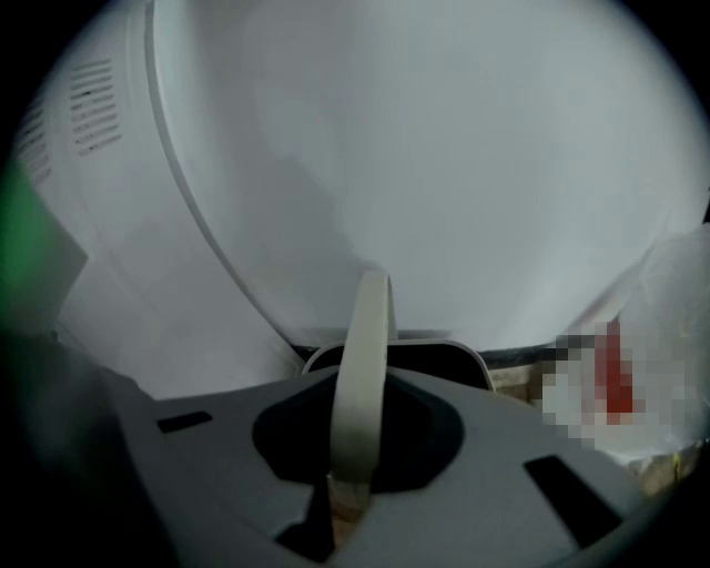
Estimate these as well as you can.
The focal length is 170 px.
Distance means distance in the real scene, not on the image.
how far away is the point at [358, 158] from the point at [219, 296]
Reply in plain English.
The distance is about 24.7 centimetres.
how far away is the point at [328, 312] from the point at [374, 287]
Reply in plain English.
The distance is about 14.4 centimetres.
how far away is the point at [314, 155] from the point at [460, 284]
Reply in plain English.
The distance is about 19.4 centimetres.
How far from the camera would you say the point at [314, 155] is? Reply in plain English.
11.2 centimetres.
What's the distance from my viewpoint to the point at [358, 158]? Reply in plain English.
Roughly 11.0 centimetres from the viewpoint.
